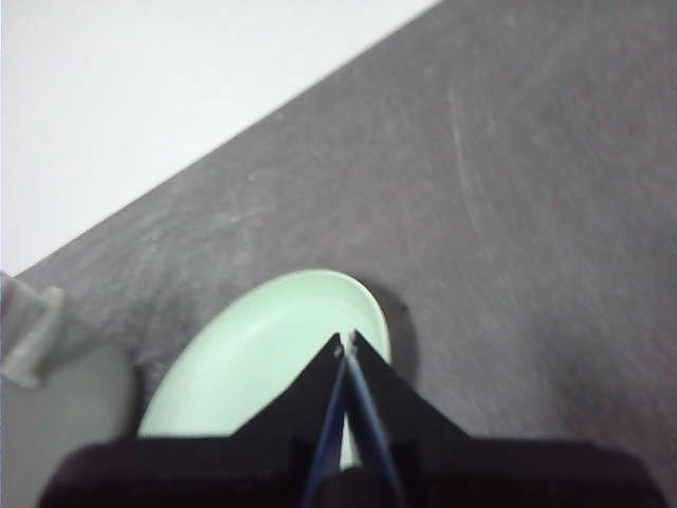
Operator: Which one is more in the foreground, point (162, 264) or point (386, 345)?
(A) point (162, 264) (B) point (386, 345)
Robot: (B) point (386, 345)
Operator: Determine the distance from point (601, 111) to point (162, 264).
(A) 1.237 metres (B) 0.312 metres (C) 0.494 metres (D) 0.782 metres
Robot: (C) 0.494 metres
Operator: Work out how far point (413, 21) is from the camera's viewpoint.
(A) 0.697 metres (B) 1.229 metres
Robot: (A) 0.697 metres
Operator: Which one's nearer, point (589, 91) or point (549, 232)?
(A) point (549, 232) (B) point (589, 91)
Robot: (A) point (549, 232)
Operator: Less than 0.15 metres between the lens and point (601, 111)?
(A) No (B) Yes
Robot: (A) No
